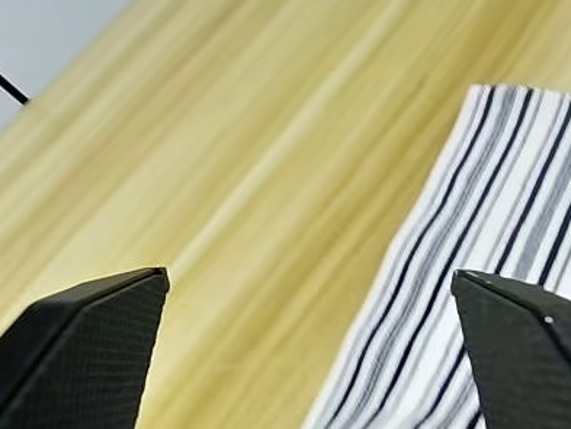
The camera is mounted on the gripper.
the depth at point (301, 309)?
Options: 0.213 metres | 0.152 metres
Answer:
0.213 metres
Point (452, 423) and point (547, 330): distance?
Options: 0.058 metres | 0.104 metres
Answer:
0.104 metres
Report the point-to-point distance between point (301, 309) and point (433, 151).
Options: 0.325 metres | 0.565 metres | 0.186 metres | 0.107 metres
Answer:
0.107 metres
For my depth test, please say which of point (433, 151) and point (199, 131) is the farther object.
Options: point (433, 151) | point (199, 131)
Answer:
point (199, 131)
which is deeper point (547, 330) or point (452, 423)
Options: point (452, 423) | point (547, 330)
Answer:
point (452, 423)
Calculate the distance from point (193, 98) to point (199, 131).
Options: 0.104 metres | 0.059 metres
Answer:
0.059 metres
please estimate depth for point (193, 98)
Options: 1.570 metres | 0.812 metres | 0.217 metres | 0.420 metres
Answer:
0.420 metres
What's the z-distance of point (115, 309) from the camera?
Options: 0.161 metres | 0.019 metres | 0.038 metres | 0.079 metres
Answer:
0.079 metres
